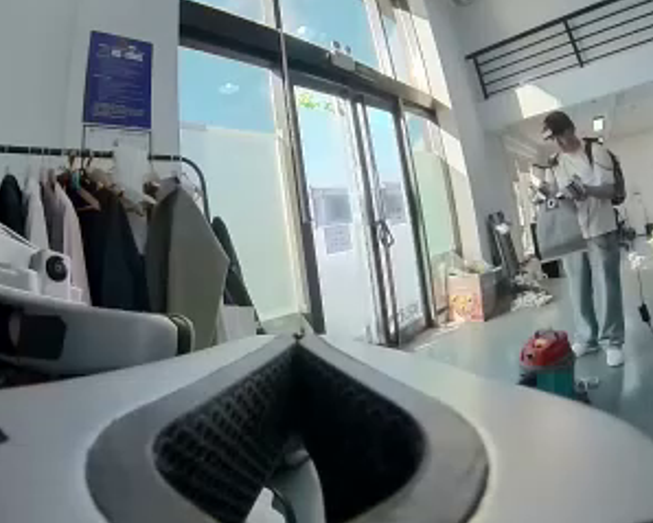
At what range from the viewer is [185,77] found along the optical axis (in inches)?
68.91

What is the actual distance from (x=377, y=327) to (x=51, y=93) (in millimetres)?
2814

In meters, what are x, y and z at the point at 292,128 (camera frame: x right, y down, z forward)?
(-0.243, -0.961, 2.254)

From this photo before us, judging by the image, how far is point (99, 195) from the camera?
2.777 feet

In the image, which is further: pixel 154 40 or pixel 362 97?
pixel 362 97

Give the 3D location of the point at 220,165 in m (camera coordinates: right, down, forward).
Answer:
(-0.668, -0.588, 1.947)

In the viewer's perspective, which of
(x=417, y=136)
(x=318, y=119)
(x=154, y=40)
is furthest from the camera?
(x=417, y=136)

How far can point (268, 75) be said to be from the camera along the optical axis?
7.251 ft

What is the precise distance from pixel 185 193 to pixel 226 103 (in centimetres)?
129.9

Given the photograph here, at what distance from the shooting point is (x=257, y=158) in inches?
84.41

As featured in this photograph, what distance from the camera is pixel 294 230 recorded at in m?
2.315

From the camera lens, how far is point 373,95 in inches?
121.31

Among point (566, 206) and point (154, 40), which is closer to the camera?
point (154, 40)

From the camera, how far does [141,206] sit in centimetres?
96.9

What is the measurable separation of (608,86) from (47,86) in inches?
226.39

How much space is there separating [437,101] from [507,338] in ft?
9.843

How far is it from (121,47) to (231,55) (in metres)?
0.989

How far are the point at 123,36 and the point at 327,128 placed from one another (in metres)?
1.740

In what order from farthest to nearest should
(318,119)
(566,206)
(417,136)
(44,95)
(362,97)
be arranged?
(417,136) > (362,97) > (318,119) > (566,206) > (44,95)

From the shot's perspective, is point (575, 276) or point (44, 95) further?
point (575, 276)

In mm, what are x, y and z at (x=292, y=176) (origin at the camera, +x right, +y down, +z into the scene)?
(-240, -600, 2282)

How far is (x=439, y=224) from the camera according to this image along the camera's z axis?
3941mm

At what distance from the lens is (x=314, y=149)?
8.109ft
